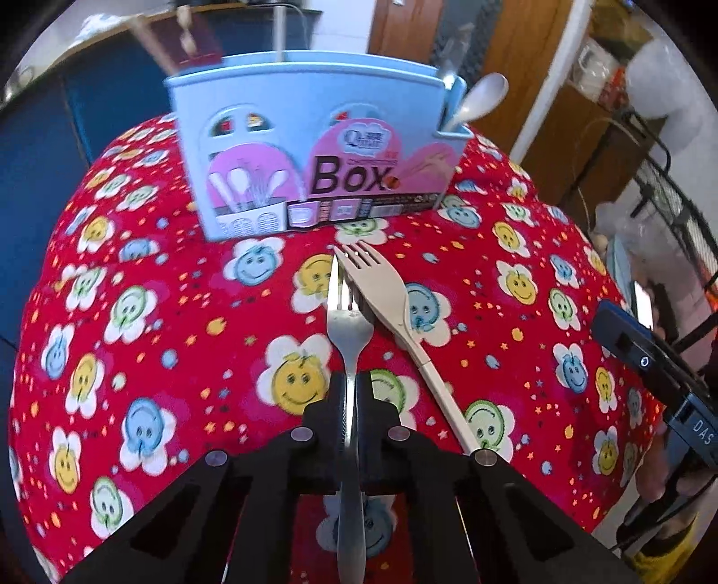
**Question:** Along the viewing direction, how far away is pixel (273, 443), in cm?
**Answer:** Roughly 7.5 centimeters

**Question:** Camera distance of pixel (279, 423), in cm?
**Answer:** Roughly 11.4 centimeters

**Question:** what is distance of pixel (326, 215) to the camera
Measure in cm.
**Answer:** Roughly 17.4 centimeters

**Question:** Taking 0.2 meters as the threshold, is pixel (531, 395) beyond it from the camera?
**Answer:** No

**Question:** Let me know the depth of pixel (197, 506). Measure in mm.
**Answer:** Roughly 45 millimeters

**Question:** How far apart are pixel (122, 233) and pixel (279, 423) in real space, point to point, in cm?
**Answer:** Roughly 19.8 centimeters

